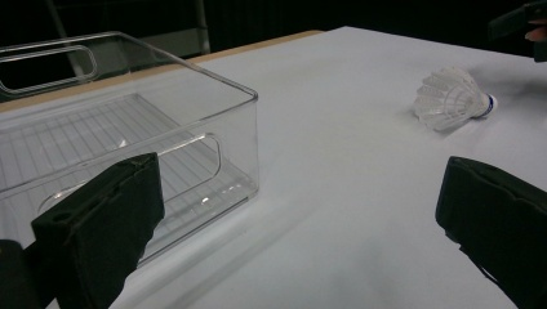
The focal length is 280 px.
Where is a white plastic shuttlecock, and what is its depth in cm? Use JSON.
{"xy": [450, 102], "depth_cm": 28.8}
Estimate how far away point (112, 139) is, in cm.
27.5
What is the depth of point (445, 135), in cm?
27.7
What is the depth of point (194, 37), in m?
1.79
